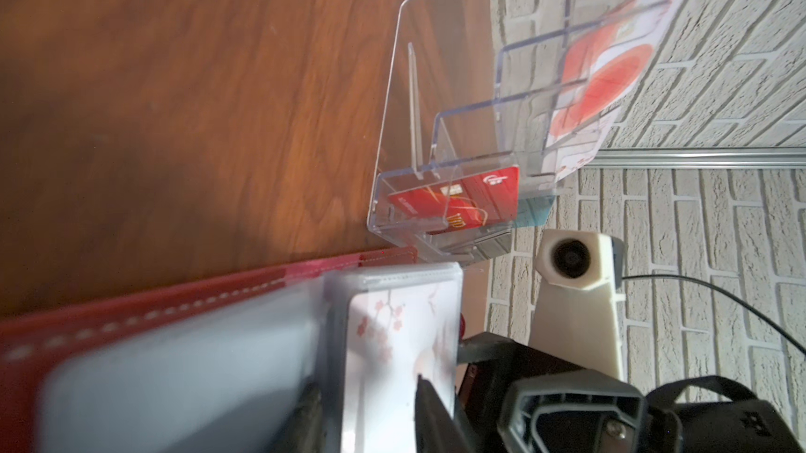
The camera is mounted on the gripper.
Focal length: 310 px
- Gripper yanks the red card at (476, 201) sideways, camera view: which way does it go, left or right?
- left
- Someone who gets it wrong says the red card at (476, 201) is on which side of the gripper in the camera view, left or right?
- left
